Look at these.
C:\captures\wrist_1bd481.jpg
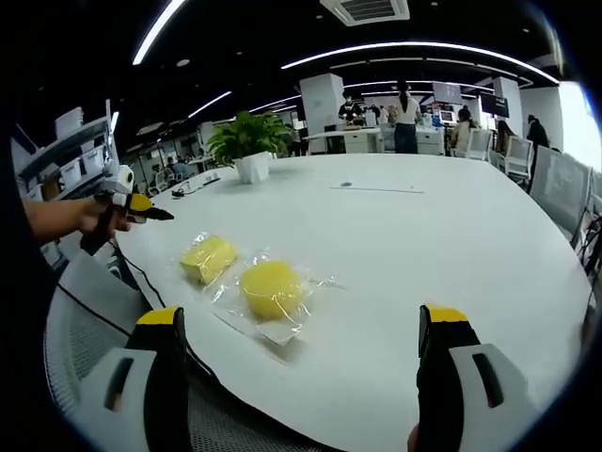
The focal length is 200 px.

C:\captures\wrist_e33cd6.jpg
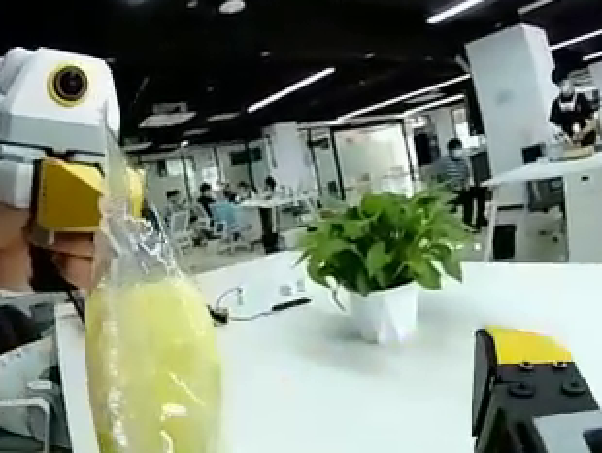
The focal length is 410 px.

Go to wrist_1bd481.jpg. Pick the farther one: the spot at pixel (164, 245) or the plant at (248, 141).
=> plant at (248, 141)
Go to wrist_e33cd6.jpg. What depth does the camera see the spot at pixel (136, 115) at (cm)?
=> 507.2
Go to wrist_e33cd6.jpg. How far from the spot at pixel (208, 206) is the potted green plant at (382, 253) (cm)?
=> 539.4
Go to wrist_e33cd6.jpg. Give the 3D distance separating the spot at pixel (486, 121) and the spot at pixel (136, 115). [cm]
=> 480.7
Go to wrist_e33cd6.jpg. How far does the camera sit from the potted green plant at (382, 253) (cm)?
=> 75.2
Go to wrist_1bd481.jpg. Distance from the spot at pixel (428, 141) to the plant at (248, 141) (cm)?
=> 277.7
